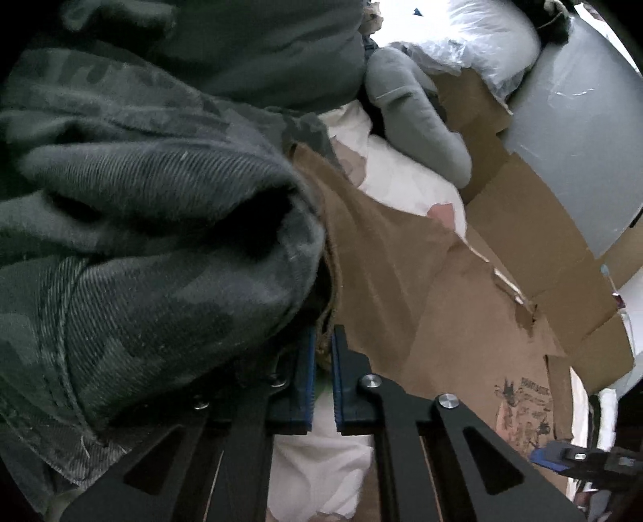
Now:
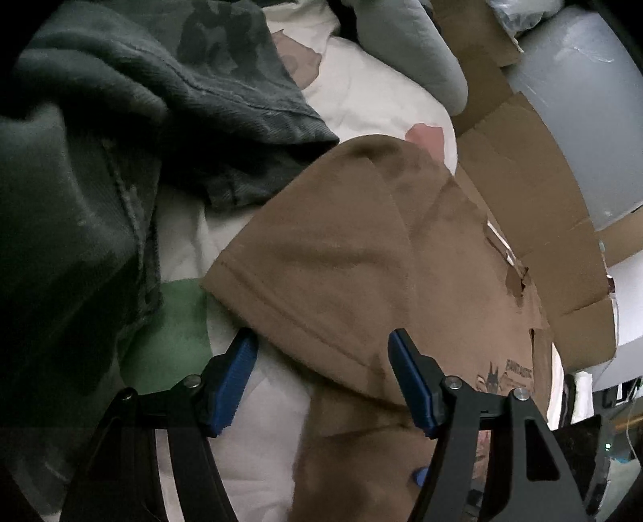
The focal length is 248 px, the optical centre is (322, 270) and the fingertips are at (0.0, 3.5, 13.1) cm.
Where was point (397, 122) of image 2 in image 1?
[420, 206]
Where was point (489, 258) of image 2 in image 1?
[499, 301]
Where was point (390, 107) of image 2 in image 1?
[415, 195]
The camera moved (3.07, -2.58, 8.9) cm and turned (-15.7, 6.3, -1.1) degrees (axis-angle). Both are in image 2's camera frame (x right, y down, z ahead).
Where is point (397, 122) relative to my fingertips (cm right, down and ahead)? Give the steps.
Match in image 1: (420, 206)
Lens distortion: too large to triangulate
Depth by eye ≈ 18.8 cm
Right of the camera ≈ 6.7 cm
Down from the camera ≈ -13.3 cm
Offset = (right, down, depth) − fingertips = (6.7, -13.3, 18.8) − (0.0, 3.5, 13.1) = (6.7, -16.8, 5.7) cm
Would the fingertips close on that exact spot? no
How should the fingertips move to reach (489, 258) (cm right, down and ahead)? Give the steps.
Match in image 1: (499, 301)
Lens distortion: too large to triangulate
Depth by eye ≈ 27.4 cm
Right of the camera ≈ 22.0 cm
Down from the camera ≈ -1.5 cm
Offset = (right, down, depth) − fingertips = (22.0, -1.5, 27.4) − (0.0, 3.5, 13.1) = (22.0, -5.0, 14.3) cm
Would the fingertips close on that exact spot? no
